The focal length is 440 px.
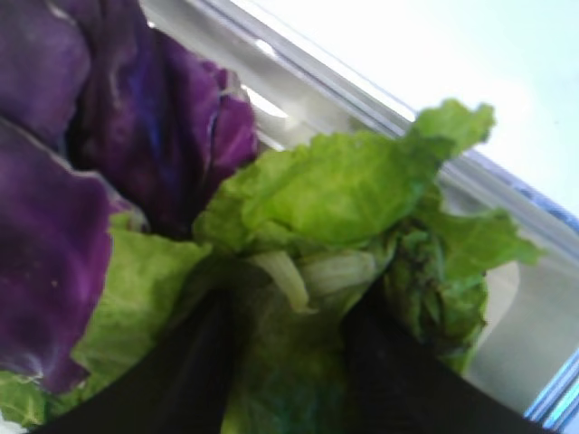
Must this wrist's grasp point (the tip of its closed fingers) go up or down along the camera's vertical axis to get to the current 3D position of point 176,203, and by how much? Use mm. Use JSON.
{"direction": "up", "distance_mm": 33}

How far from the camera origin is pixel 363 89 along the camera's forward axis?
13.1 cm

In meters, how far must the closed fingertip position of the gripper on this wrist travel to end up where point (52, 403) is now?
0.073

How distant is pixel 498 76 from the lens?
132 mm

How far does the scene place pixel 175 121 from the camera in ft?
0.342

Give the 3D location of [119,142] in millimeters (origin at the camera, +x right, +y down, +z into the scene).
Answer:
(-37, -13, 97)

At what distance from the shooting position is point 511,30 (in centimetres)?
13.0

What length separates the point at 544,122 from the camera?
0.443 ft

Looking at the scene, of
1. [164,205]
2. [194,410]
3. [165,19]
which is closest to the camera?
[194,410]

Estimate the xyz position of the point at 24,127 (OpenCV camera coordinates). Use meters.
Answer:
(-0.056, -0.016, 0.093)

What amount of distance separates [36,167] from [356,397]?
3.39 inches

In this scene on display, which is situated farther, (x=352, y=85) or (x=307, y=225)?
(x=352, y=85)

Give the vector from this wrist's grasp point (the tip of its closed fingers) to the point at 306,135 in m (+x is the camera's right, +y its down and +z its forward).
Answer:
(0.004, -0.053, 0.012)

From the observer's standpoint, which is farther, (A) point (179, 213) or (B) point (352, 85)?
(B) point (352, 85)

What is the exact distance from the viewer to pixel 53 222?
0.095 m

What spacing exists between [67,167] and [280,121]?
60 millimetres

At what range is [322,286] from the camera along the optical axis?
0.293ft

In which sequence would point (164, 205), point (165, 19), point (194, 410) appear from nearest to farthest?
point (194, 410)
point (164, 205)
point (165, 19)

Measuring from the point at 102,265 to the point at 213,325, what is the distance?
0.095 feet

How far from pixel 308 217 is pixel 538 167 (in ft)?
0.295

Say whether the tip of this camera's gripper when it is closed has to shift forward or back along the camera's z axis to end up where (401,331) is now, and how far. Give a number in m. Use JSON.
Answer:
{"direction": "back", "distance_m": 0.025}

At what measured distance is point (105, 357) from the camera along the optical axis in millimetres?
99

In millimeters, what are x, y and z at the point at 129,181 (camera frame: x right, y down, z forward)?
(-36, -5, 98)

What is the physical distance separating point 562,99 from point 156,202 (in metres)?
0.121

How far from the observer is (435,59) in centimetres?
13.1

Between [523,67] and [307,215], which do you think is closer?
[307,215]
